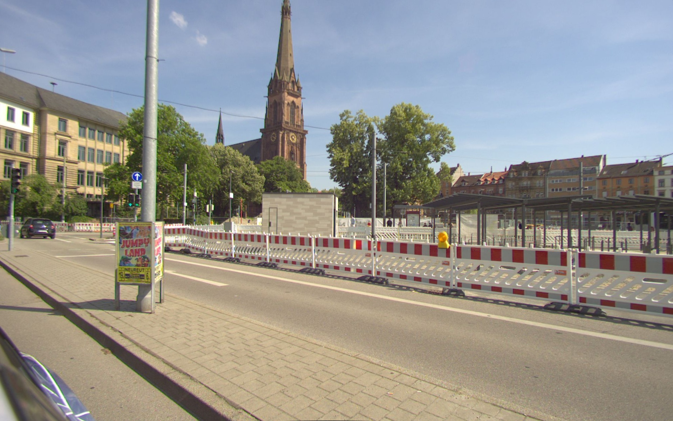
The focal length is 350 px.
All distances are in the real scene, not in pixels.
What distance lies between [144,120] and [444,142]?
56064 millimetres

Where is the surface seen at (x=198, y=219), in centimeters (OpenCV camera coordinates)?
(-2503, 183, 6606)

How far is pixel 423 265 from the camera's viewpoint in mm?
13853

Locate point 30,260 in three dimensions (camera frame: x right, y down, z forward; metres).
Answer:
(-10.01, 1.64, 11.63)

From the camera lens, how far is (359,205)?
61.7 metres

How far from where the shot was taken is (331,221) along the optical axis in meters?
17.6

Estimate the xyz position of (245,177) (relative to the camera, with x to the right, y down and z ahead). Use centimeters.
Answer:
(-1685, -611, 6904)

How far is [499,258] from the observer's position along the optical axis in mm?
6984

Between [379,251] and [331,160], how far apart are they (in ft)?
155

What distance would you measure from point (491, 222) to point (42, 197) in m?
61.2

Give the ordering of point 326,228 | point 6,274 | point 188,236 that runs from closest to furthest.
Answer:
point 6,274, point 188,236, point 326,228

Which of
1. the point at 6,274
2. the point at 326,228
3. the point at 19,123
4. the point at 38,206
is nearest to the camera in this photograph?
the point at 6,274

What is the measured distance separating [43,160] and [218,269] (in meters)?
66.2

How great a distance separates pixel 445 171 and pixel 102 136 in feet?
215

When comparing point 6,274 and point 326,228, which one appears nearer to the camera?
point 6,274

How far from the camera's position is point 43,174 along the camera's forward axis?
58.4 meters

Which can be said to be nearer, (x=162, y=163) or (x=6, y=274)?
(x=6, y=274)

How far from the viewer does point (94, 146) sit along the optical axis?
67.2 m

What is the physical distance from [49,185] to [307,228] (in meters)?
55.4

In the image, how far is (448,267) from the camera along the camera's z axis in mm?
13246

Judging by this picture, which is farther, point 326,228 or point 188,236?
point 326,228

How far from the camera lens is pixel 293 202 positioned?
17.8 meters

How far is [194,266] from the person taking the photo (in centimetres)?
1145
